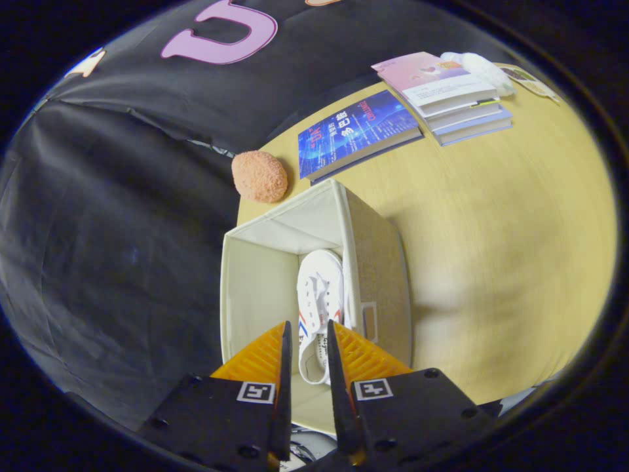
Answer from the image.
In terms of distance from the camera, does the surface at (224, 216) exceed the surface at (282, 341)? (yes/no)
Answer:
yes
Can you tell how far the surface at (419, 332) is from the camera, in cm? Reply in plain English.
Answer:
From the lens, the surface at (419, 332) is about 24.8 cm away.
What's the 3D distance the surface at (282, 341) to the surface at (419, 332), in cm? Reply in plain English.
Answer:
Measured point to point, the surface at (282, 341) and the surface at (419, 332) are 23.3 cm apart.
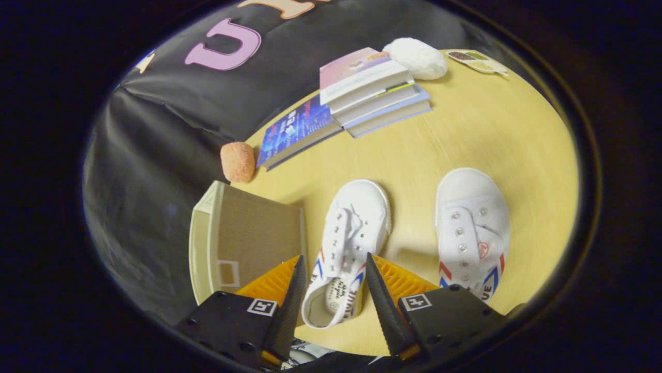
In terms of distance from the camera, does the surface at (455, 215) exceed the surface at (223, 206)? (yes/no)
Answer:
no
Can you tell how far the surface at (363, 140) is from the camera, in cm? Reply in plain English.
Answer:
From the lens, the surface at (363, 140) is about 29.5 cm away.
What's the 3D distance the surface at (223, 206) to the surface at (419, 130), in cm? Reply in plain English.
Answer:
Measured point to point, the surface at (223, 206) and the surface at (419, 130) are 31.8 cm apart.
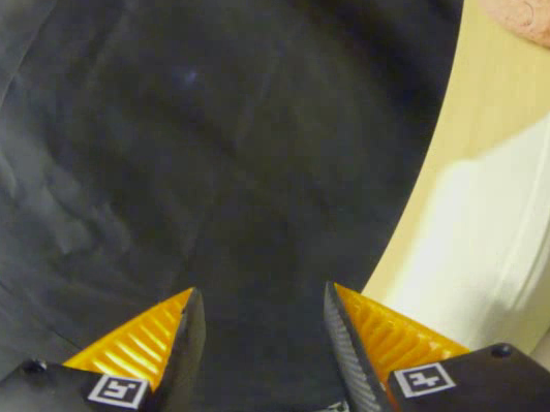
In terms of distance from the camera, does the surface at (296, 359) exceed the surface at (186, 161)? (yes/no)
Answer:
yes
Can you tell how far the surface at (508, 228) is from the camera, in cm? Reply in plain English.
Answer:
From the lens, the surface at (508, 228) is about 32.3 cm away.
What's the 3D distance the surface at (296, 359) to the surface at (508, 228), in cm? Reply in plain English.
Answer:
Measured point to point, the surface at (296, 359) and the surface at (508, 228) are 53.2 cm apart.
